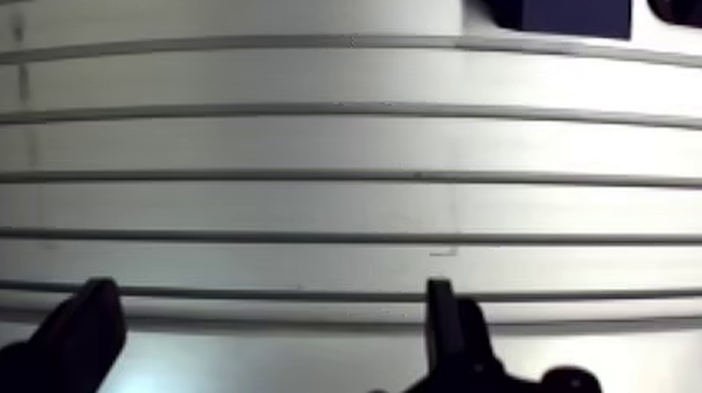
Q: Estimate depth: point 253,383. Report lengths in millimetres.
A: About 517 mm.
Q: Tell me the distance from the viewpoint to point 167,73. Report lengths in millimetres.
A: About 455 mm.
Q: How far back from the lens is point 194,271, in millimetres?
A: About 500 mm.
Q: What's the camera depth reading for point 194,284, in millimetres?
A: About 504 mm.
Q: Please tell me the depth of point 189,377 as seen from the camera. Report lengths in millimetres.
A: About 517 mm.
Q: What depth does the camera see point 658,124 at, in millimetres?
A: About 458 mm.
